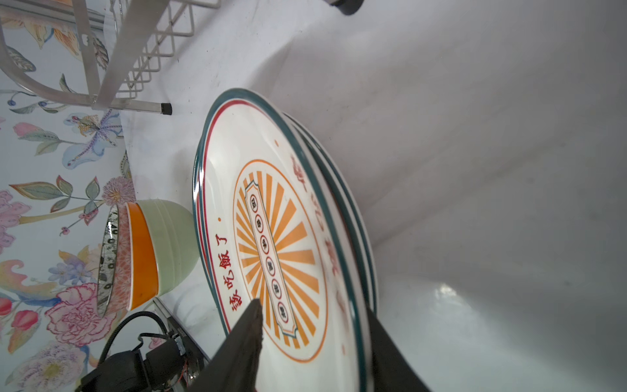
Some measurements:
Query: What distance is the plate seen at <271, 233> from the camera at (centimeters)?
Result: 15.9
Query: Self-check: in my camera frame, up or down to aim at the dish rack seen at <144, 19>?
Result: up
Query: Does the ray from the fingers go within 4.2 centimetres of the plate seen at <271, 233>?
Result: Yes.
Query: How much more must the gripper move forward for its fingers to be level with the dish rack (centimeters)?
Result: 5.8
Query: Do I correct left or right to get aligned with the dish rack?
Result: left
